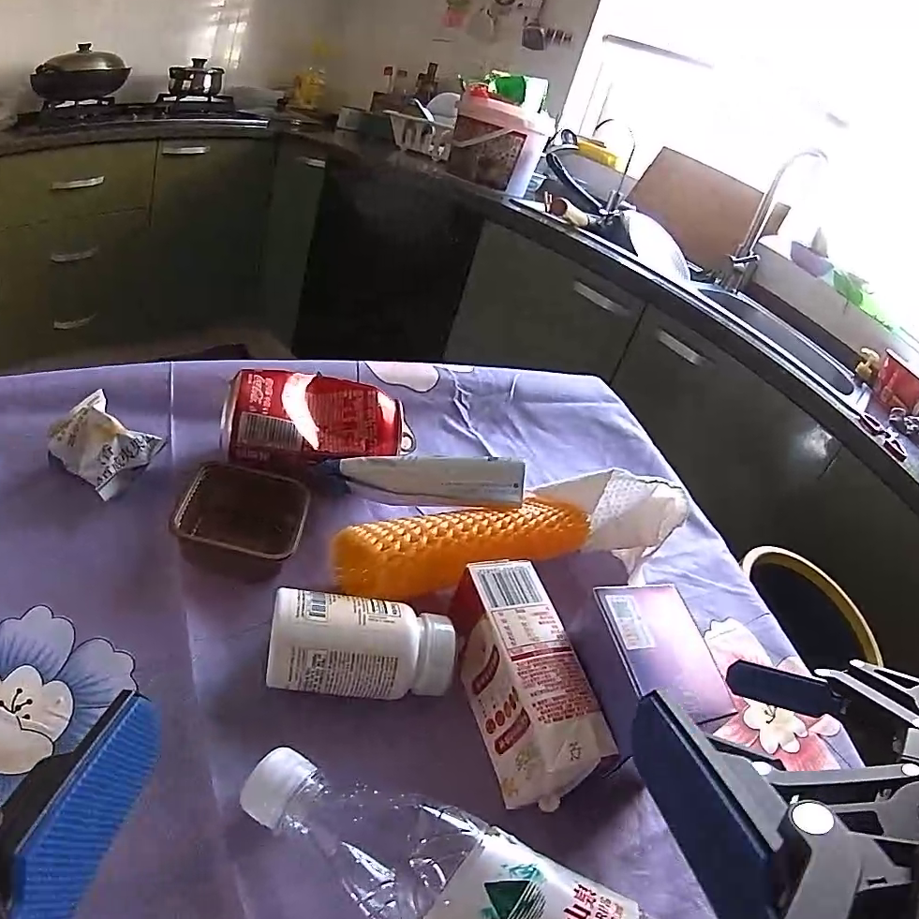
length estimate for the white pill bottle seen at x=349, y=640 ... 8 cm
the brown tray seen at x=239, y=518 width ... 7 cm
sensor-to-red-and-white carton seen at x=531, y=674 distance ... 24 cm
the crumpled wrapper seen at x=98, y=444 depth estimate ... 31 cm
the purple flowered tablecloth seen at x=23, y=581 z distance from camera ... 27 cm
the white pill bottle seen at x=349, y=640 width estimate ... 4 cm
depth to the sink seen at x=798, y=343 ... 95 cm
